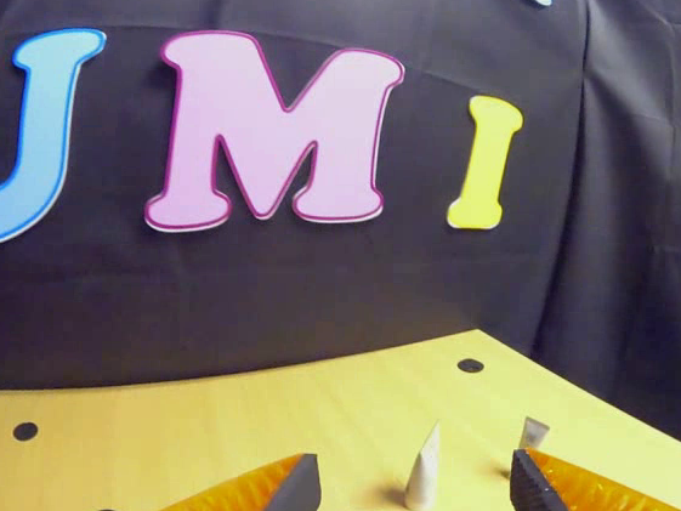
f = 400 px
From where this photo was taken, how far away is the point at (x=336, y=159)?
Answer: I'd estimate 0.545 m.
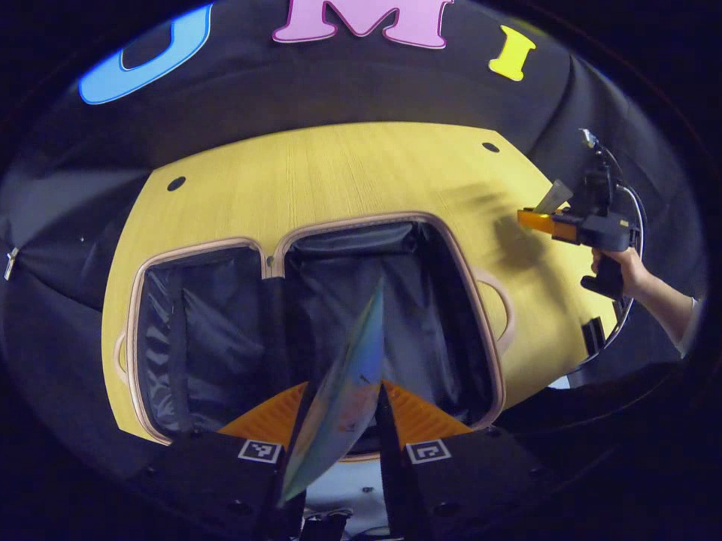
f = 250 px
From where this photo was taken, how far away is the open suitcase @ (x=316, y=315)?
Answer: I'd estimate 0.270 m.
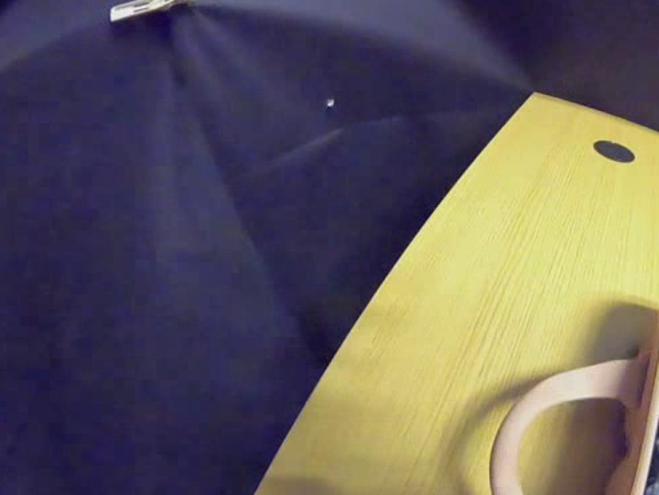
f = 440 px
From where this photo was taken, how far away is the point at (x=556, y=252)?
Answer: I'd estimate 0.321 m.
